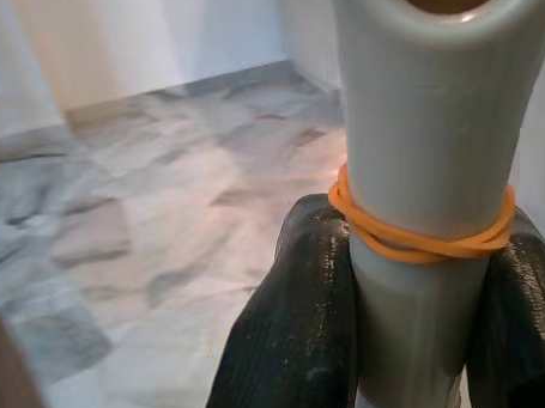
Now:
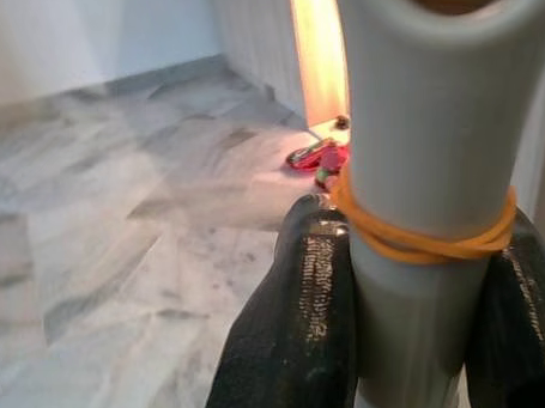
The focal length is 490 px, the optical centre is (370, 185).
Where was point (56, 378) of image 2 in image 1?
[159, 339]
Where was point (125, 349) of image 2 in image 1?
[217, 318]
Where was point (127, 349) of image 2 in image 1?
[219, 318]
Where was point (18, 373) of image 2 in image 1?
[127, 332]
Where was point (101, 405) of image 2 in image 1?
[199, 363]
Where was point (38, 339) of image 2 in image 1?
[142, 304]
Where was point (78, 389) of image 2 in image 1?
[178, 349]
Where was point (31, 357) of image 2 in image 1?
[137, 319]
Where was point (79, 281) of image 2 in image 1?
[173, 258]
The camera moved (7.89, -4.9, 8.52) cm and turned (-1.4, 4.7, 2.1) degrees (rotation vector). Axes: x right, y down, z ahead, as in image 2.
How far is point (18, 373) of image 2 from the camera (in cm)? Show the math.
Same point in image 1: (127, 332)
Lens distortion: small
Corrected for the turn = (127, 332) rotated by (1.4, -4.7, -2.1) degrees = (82, 335)
Disparity in x = 82 - 18 = 64 px
Pixels from centre = 82 - 370 = -288 px
Depth = (focal length × move right - pixels from centre × move ahead) / disparity = (490 × 7.89 - (-288) × 8.52) / 64 = (3866.1 - (-2453.76)) / 64 = 6319.86 / 64 = 98.7 cm
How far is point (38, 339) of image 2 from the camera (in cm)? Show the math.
Same point in image 1: (142, 304)
Lens distortion: small
Corrected for the turn = (142, 304) rotated by (1.4, -4.7, -2.1) degrees = (97, 305)
Disparity in x = 97 - 38 = 59 px
Pixels from centre = 97 - 370 = -273 px
Depth = (focal length × move right - pixels from centre × move ahead) / disparity = (490 × 7.89 - (-273) × 8.52) / 59 = (3866.1 - (-2325.96)) / 59 = 6192.06 / 59 = 105.0 cm
